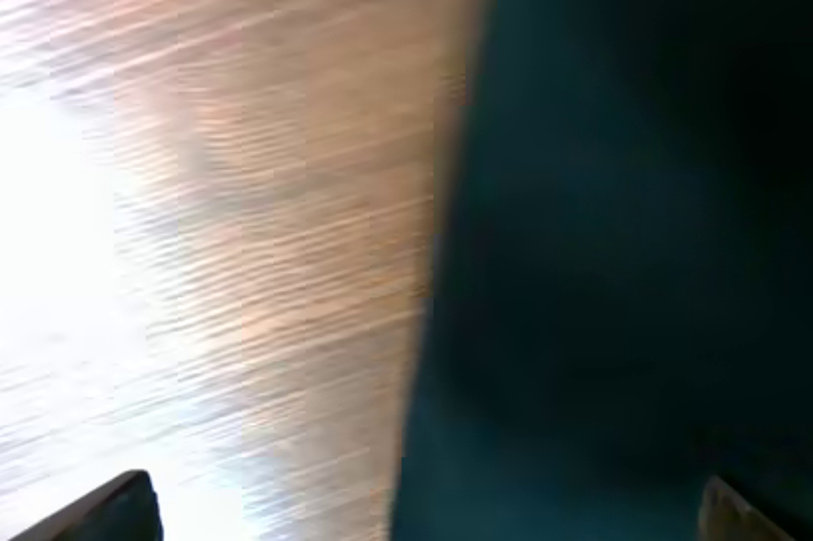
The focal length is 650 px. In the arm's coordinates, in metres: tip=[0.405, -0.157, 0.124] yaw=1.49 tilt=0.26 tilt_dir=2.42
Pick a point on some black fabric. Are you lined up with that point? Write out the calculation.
Black fabric: at (750, 302)
Where the gripper would land: (371, 276)
Offset right in the picture ≈ 0.140 m
Offset up in the picture ≈ -0.012 m
Picture right, in the arm's axes = (cos(yaw), sin(yaw)) = (cos(1.49), sin(1.49)) = (0.081, 0.997)
Picture up, in the arm's axes = (-sin(yaw), cos(yaw)) = (-0.997, 0.081)
Move = offset right * picture right + offset up * picture up = 0.140 * (0.081, 0.997) + (-0.012) * (-0.997, 0.081) = (0.023, 0.139) m
Goal = tip + move = (0.405, -0.157) + (0.023, 0.139) = (0.428, -0.018) m
Distance to move = sqrt(0.023^2 + 0.139^2) = 0.141 m
Lined up (within 0.02 m)? 0.141 >= 0.02, so no
